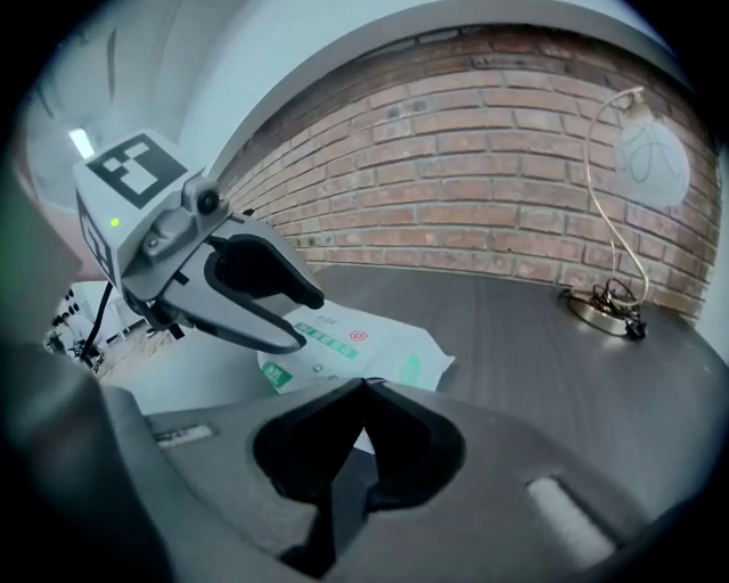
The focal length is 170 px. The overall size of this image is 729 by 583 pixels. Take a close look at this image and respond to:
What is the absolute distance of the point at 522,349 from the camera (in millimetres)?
167

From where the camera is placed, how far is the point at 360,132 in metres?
0.409

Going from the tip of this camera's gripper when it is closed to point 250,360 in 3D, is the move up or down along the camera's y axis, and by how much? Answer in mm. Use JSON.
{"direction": "down", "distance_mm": 45}

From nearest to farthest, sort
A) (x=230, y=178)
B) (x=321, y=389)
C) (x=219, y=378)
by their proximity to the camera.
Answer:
(x=321, y=389), (x=219, y=378), (x=230, y=178)

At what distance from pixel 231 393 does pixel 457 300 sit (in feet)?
1.232

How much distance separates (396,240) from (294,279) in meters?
0.406

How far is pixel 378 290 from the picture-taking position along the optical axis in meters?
0.374

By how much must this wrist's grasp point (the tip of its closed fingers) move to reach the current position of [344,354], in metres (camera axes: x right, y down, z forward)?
(-0.012, 0.001, 0.034)

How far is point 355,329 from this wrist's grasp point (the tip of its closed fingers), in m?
0.062

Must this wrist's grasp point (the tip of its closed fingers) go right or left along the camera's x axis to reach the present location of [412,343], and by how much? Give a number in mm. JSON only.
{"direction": "right", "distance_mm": 50}

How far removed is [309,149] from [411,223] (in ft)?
1.583

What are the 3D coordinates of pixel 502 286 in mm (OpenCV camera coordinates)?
(308, -10, 332)

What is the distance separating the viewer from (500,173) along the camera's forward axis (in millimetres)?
290

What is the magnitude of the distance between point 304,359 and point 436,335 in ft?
0.557

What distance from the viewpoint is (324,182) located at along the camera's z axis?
0.543m

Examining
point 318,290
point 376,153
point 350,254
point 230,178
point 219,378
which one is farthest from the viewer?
point 230,178

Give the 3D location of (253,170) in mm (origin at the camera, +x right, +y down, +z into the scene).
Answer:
(-618, -658, 721)

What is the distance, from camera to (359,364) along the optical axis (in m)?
0.133

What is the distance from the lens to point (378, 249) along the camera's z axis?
536mm

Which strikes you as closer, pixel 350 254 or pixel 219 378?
pixel 219 378

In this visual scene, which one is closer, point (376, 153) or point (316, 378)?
point (316, 378)

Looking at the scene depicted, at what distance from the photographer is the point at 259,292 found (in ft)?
0.515

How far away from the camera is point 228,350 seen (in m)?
0.226

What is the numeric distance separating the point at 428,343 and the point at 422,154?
0.457m

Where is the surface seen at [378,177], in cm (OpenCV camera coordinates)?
(3.3, -33.0, 44.4)

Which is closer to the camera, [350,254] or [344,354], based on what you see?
[344,354]

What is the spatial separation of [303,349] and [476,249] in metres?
0.443
